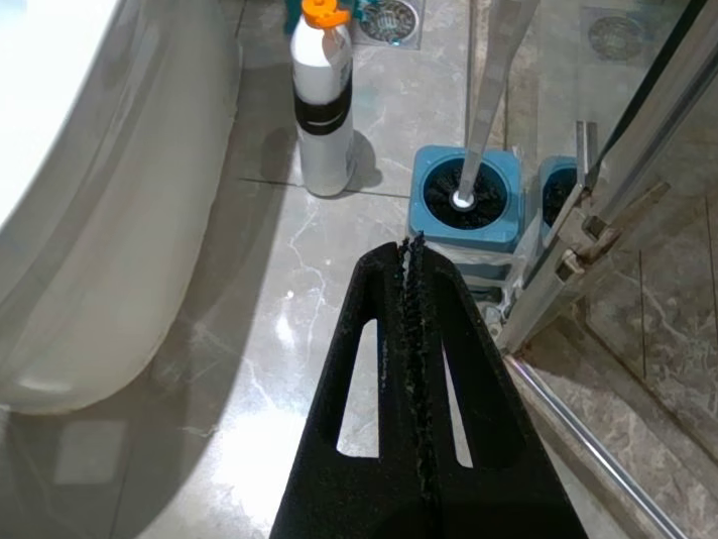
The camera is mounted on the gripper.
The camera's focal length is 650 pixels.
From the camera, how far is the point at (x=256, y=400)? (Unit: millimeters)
699 mm
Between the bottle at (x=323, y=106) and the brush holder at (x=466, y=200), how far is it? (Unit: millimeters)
174 mm
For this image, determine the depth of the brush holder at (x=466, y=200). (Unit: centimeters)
61.9 cm
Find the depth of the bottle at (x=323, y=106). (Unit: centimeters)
66.0 cm
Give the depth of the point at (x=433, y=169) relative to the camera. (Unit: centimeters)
63.3 cm
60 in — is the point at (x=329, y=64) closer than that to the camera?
yes
